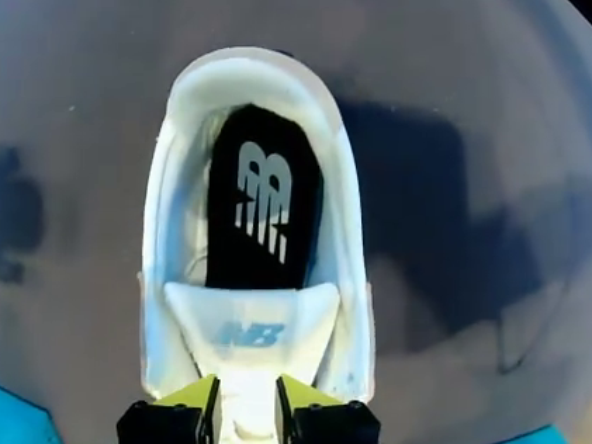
Question: Estimate the real-world distance between the surface at x=422, y=326 and the surface at x=2, y=273. Measure in metres. Round it. Tell me briefly.
Answer: Around 0.39 m, point to point.

Question: From this vantage point, how far off is the surface at x=80, y=158 in metres? Round it. Tell me briefly.
Answer: Roughly 0.18 m from the viewpoint.

Question: Tell me which of the surface at x=310, y=434 and the surface at x=412, y=342 sits nearer to the lens. Tell me briefly.
Answer: Looks like the surface at x=310, y=434.

Question: Which of the two, the surface at x=236, y=221 or the surface at x=2, y=273, is further from the camera? Tell me briefly.
Answer: The surface at x=2, y=273.

Question: Is the gap between the camera and the surface at x=116, y=34 smaller than 0.07 m? Reply YES or NO.
Answer: NO

Question: Estimate depth: the surface at x=422, y=326. Measure in metres. Round it. Tell me briefly.
Answer: Somewhere near 0.22 m.

